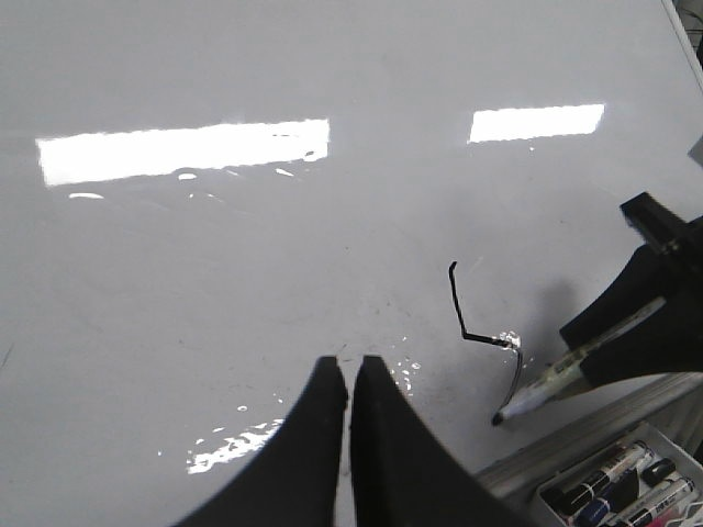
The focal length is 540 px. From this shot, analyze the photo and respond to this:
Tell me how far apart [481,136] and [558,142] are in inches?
3.23

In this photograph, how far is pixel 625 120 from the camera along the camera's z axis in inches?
19.55

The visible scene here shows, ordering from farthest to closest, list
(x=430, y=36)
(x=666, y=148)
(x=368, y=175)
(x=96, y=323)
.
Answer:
(x=666, y=148), (x=430, y=36), (x=368, y=175), (x=96, y=323)

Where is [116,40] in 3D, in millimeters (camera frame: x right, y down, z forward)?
(-126, -108, 292)

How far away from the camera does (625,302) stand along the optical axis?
0.317 meters

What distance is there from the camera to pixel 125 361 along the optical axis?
247 mm

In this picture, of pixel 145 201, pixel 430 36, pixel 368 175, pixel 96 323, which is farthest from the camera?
pixel 430 36

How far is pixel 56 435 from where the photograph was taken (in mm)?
227

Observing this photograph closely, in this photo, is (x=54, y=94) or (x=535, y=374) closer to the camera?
(x=54, y=94)

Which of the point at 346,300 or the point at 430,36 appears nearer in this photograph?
the point at 346,300

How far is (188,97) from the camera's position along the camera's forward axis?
0.302 metres

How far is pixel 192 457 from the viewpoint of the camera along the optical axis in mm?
246

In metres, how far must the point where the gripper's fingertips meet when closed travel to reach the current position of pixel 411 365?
0.204

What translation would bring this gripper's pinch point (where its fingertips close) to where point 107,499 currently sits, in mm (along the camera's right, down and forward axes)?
(-102, 74, 111)

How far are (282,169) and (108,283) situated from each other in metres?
0.114

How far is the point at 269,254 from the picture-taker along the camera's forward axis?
0.294 metres

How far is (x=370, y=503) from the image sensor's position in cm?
7.6

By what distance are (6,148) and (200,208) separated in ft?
0.295

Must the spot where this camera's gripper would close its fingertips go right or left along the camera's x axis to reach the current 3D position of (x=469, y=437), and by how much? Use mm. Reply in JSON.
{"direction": "right", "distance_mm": 69}

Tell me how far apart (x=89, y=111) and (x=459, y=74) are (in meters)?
0.262

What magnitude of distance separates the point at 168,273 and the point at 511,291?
0.731 feet

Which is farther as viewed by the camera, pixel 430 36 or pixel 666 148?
pixel 666 148

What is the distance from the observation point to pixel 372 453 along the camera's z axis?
0.256ft

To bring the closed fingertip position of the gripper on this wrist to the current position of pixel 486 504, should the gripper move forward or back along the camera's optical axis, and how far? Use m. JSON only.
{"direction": "back", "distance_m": 0.051}

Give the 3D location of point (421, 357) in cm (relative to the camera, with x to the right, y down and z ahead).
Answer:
(4.0, 6.8, 31.8)

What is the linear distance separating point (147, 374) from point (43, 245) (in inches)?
2.95

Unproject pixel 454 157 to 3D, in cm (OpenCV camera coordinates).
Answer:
(7.2, -5.9, 38.1)
